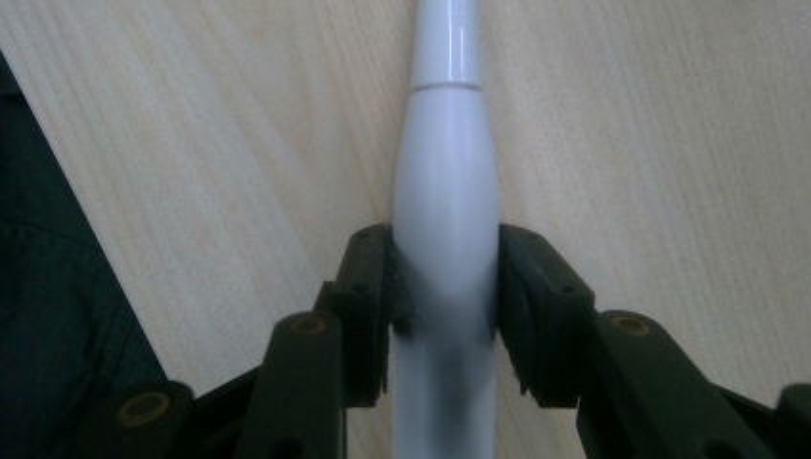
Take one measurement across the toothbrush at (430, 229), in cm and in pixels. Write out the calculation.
Physical span ≈ 2.2 cm
Edges: (393, 229), (498, 229)
Span in pixels = 498 - 393 = 105 px
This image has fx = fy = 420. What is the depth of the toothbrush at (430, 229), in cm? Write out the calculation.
Distance = focal length · physical span / span in pixels = 420 · 2.2 / 105 = 8.8 cm
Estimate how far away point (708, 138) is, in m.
0.107
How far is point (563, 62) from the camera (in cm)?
10.4
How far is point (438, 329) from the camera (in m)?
0.087
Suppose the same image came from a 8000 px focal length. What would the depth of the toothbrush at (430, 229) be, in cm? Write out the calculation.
Distance = focal length · physical span / span in pixels = 8000 · 2.2 / 105 = 167.6 cm
